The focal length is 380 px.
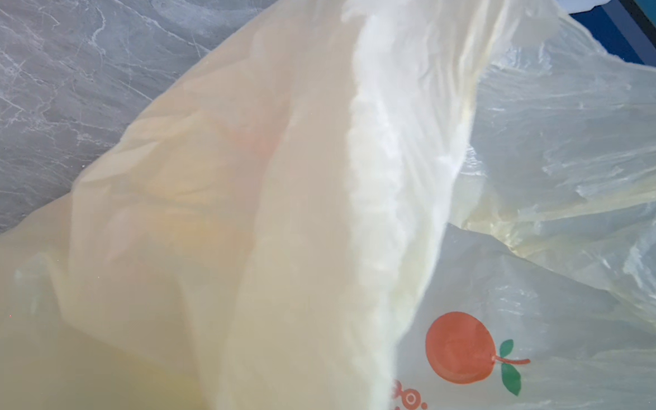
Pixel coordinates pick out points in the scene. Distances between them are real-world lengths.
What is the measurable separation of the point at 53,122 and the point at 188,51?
0.14m

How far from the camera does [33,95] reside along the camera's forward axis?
0.25 meters

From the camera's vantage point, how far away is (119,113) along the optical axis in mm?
281

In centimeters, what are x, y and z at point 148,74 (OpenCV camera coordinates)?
(-15.9, -10.9, 30.4)

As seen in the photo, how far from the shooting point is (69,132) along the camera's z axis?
0.847 ft

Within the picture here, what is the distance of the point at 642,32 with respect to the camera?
1.785 ft

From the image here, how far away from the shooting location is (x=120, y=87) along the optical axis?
288 mm

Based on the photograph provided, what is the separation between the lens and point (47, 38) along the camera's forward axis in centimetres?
27.2

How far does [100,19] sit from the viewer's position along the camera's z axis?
29.9 cm

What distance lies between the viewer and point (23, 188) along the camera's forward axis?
23.2cm

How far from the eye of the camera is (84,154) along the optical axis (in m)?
0.26

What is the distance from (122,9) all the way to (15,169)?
172 millimetres

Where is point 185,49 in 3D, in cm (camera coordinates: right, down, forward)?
(-13.4, -13.7, 32.8)

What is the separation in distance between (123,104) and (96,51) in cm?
5.6

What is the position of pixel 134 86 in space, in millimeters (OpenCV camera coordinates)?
(-167, -96, 294)
